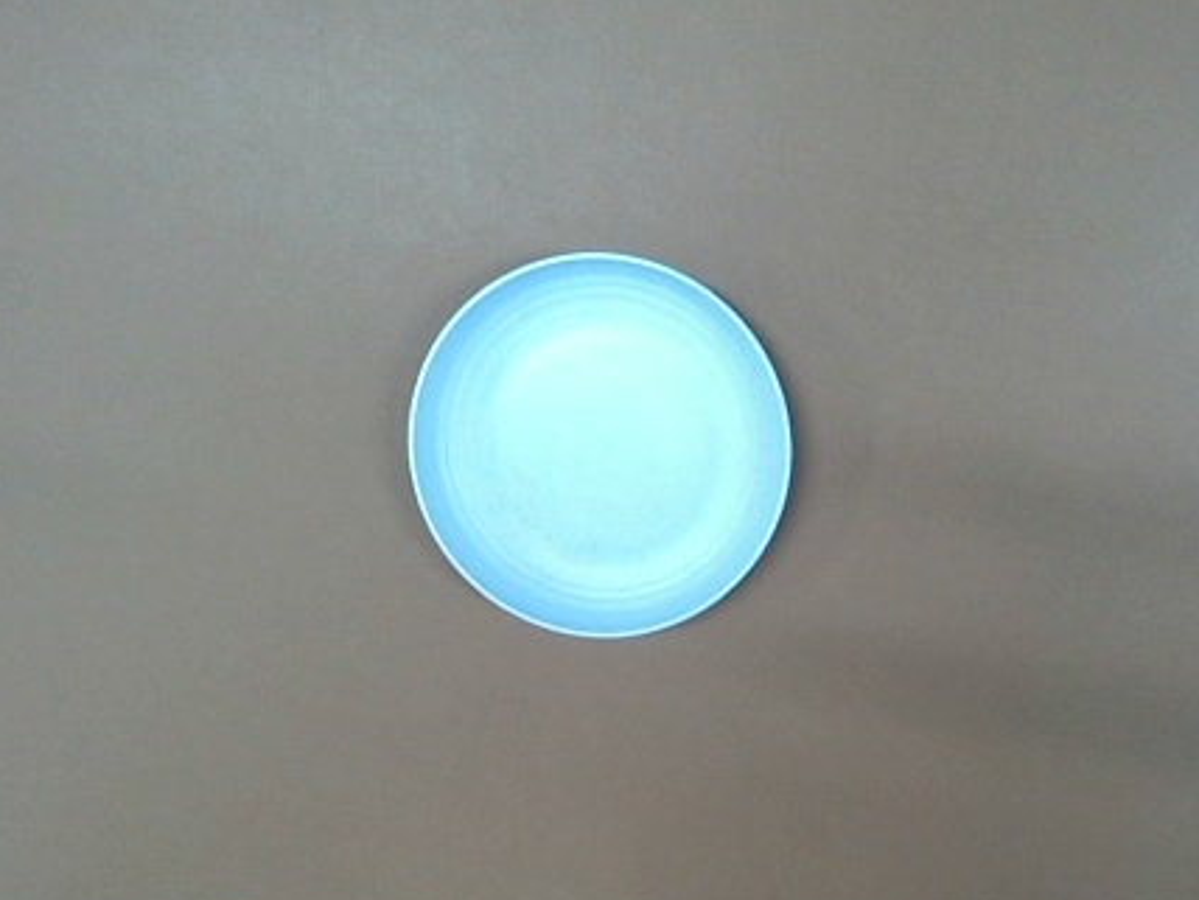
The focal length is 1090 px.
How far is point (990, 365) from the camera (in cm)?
56.8
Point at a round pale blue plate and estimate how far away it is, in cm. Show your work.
Pixel: (600, 419)
Endpoints: (462, 307), (736, 581)
Size in pixels = √((736 - 462)² + (581 - 307)²) = 387 px
Actual size ≈ 19.8 cm
Distance from the camera = focal length × actual size / size in pixels = 1090 × 19.8 / 387 = 55.8 cm
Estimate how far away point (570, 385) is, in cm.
57.4
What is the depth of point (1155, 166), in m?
0.539
